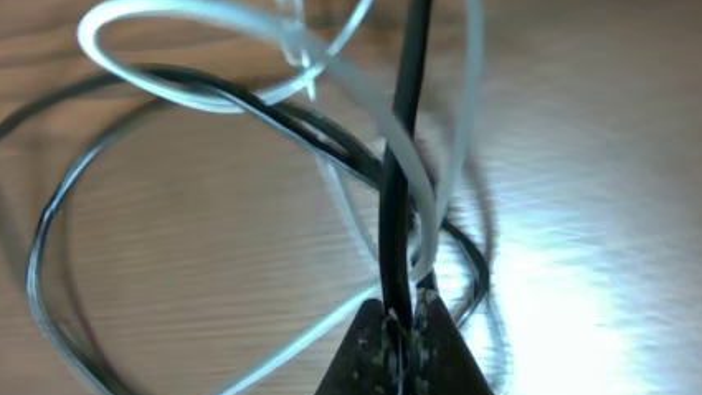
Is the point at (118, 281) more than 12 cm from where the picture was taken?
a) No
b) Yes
b)
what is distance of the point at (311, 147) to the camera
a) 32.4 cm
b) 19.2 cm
b)
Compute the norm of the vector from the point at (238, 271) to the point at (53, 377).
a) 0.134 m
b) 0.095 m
a)
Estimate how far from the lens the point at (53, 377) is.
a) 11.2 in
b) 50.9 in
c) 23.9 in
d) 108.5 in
a)
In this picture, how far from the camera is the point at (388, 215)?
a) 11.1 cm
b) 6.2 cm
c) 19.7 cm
a)
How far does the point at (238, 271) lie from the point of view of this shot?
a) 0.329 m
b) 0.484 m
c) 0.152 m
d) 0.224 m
d)
